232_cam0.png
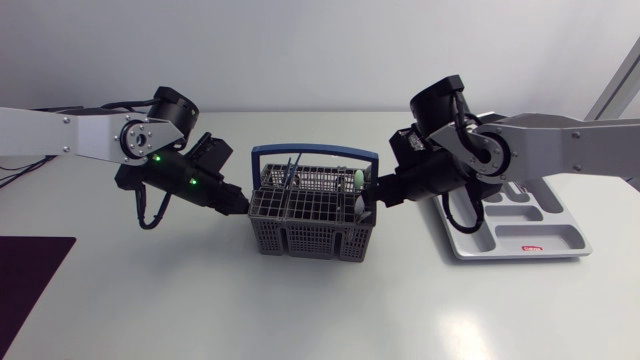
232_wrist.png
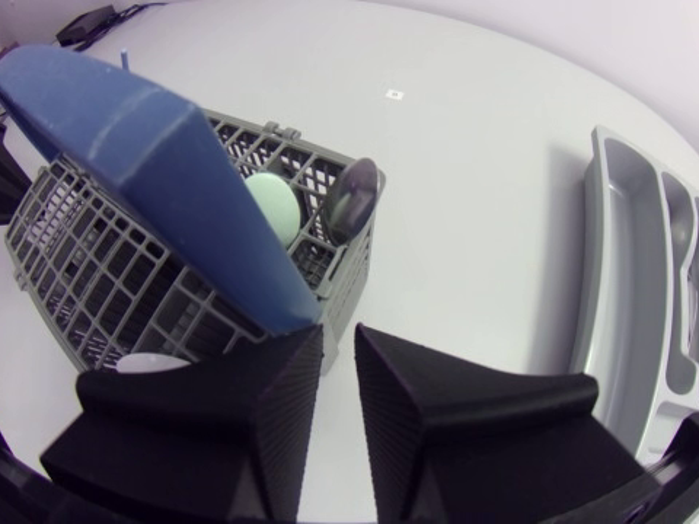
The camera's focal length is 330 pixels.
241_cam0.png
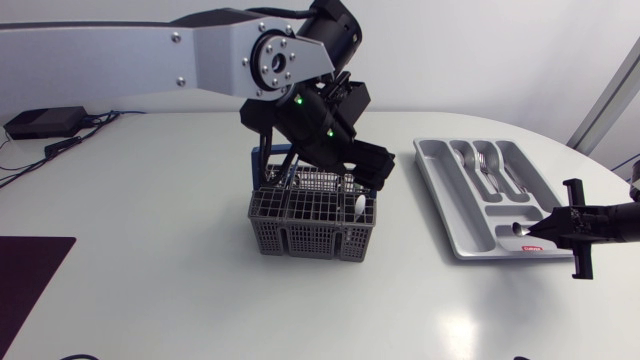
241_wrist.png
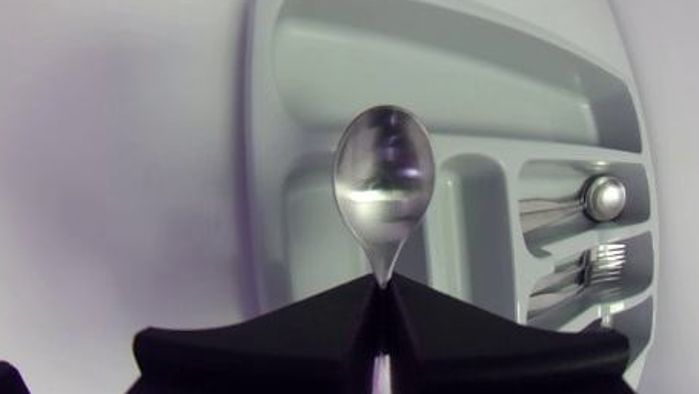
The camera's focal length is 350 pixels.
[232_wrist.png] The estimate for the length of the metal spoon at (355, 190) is 3.0 cm.
